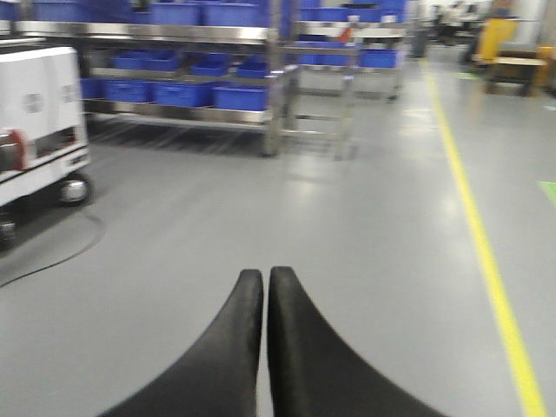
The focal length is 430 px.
From the camera's point of view, is the white wheeled cart seen at <39, 130> more than 5 m away? Answer yes or no.

no

Judge whether point <224, 39> lies more than 1.2 m away from the camera. Answer yes or no.

yes

State how much farther from the camera point <113, 84> is than point <113, 367>. Report lengths in m. A rough figure will do.

approximately 2.0 m

How far off is point <214, 144> from whoever took this picture, in m? A rough figure will do.

approximately 3.5 m

